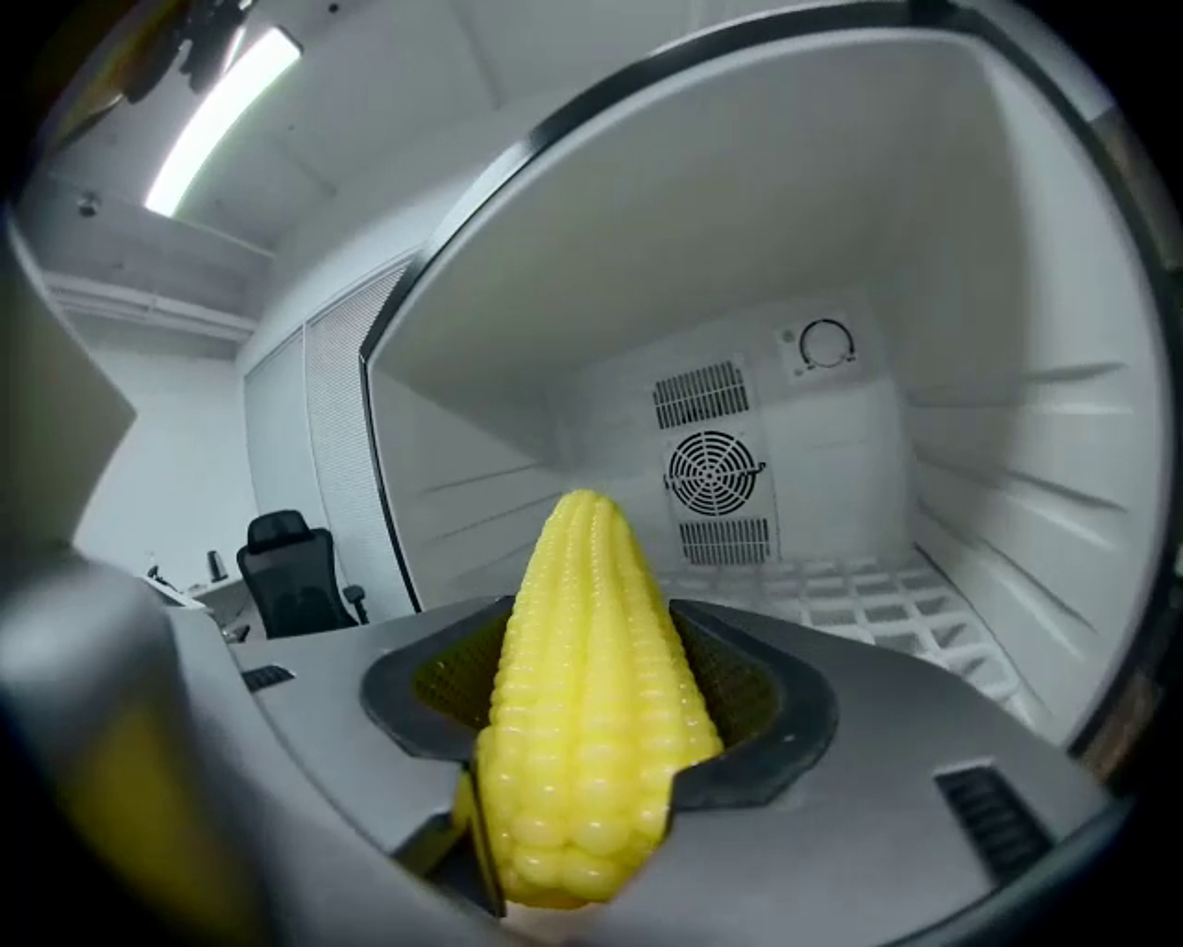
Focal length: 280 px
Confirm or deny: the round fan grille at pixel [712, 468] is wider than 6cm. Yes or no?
Yes
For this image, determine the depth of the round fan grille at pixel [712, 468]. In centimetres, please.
Roughly 23.7cm
